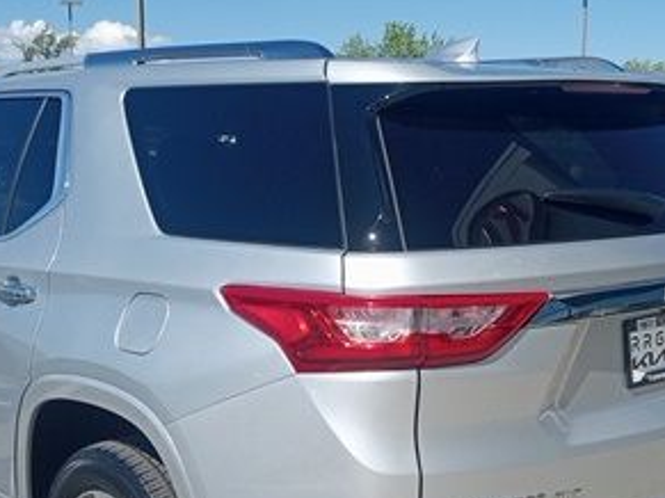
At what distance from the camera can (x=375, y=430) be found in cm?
258

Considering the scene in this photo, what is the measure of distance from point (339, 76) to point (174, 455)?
100cm

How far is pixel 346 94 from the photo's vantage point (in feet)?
9.47

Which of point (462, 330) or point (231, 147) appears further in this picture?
point (231, 147)

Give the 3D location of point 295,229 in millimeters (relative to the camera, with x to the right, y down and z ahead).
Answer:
(-85, -44, 2813)

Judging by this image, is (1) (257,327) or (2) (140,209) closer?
(1) (257,327)

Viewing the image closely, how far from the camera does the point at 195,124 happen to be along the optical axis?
327 centimetres

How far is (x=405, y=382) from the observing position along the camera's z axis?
2.58 meters

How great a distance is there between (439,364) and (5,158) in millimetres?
1925

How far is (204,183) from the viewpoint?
314cm

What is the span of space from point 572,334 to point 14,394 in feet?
5.66

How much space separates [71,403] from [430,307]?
4.20 feet

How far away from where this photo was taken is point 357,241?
2680mm

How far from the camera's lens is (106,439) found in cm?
337

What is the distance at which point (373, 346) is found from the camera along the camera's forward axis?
8.53 ft

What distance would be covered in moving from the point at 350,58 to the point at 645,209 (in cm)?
82

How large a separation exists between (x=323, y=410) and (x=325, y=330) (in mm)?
177

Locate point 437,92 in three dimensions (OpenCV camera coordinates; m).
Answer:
(0.25, -0.37, 2.86)

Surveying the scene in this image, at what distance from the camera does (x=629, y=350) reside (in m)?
2.87

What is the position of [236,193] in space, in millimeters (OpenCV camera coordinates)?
(-240, -139, 3030)
